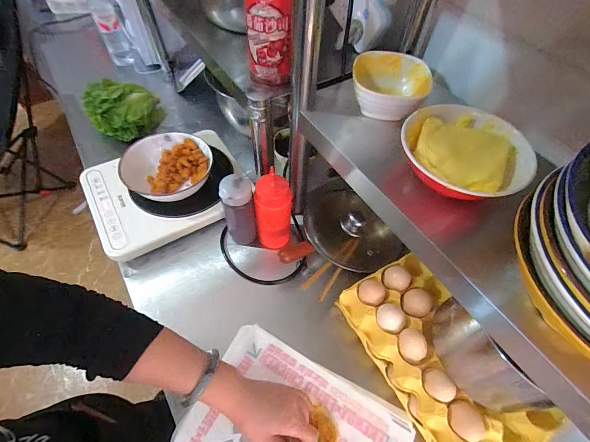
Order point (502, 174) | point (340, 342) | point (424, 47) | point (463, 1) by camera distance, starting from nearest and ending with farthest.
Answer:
point (502, 174) → point (463, 1) → point (424, 47) → point (340, 342)

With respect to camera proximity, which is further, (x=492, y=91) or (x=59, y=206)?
(x=59, y=206)

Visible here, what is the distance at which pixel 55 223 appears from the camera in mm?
1461

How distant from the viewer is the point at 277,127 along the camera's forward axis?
0.75m

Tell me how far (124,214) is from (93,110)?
0.34 meters

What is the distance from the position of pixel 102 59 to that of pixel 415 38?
3.803 feet

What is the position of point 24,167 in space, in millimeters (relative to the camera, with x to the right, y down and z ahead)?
(-1369, -270, 1538)

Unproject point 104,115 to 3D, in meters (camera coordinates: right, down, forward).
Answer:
(-0.462, -0.257, 0.738)

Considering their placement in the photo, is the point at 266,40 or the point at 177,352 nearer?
the point at 177,352

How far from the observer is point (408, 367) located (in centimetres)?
42.4

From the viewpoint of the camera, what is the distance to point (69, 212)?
4.875ft

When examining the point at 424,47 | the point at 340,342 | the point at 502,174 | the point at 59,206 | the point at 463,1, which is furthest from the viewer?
the point at 59,206

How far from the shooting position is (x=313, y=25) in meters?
0.37

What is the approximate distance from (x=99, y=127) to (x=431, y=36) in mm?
752

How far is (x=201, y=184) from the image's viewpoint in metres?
0.58

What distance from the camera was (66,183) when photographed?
1.56 metres

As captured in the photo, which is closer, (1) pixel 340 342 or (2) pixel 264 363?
(2) pixel 264 363

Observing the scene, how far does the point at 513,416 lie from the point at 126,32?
1.29 meters

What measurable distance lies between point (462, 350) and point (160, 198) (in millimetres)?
542

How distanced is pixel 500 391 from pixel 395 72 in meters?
0.45

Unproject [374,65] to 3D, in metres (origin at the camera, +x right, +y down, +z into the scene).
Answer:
(0.120, -0.233, 0.455)

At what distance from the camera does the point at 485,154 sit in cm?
35.0

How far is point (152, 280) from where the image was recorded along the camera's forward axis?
22.48 inches
